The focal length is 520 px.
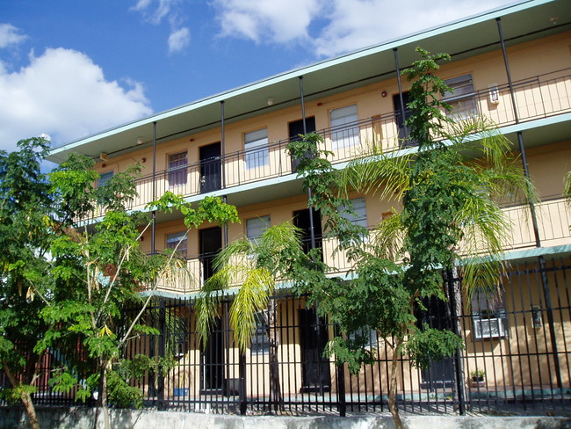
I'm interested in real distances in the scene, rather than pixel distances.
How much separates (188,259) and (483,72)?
34.5 feet

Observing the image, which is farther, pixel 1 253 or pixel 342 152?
pixel 342 152

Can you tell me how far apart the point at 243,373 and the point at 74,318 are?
11.2ft

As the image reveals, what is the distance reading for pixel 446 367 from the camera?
13031 millimetres

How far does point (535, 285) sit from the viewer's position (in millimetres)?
12133

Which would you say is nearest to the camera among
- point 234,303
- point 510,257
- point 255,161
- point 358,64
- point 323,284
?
point 323,284

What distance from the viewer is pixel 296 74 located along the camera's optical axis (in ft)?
47.6

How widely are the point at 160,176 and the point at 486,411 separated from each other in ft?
43.0

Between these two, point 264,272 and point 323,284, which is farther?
point 264,272

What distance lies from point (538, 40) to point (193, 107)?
32.6ft

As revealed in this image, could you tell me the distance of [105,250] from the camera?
31.2 ft

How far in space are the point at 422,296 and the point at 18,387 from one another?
8592mm

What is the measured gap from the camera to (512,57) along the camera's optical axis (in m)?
14.2

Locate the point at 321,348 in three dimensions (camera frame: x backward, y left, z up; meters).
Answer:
(-10.90, -0.75, -2.81)

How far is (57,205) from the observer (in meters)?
11.4

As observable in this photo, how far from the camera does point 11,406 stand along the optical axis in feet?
42.3

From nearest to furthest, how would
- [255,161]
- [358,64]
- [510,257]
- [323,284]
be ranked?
[323,284], [510,257], [358,64], [255,161]

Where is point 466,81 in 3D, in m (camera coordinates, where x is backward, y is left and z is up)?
(-14.68, -5.09, 3.76)

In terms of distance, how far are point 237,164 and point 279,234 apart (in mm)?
7227

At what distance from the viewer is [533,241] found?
12.3m

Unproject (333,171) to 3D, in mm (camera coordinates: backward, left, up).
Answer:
(-7602, -700, 623)

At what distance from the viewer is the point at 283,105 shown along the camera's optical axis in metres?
16.8

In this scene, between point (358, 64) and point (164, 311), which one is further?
point (358, 64)
